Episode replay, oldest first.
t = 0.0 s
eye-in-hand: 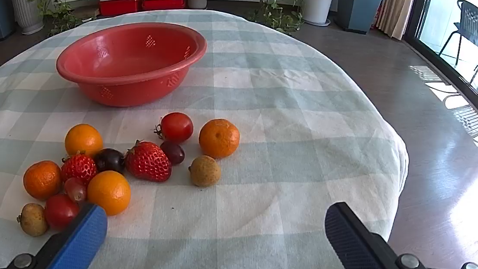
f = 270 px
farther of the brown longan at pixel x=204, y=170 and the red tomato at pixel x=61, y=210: The brown longan.
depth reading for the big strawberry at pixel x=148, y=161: 219mm.
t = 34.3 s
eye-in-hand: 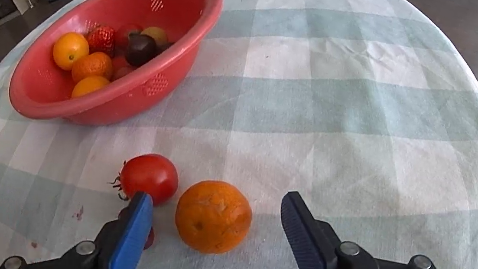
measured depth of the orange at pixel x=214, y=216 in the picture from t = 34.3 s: 114mm.
